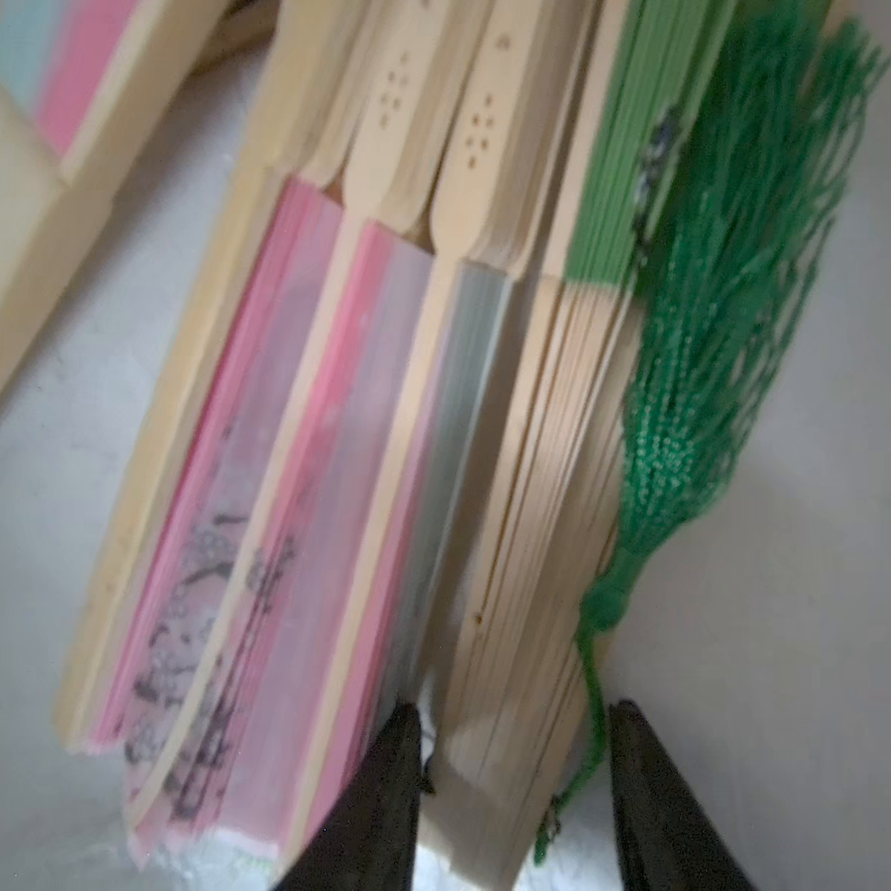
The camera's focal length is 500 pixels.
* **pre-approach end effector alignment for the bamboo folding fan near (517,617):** Left 0.1 cm, up 2.5 cm
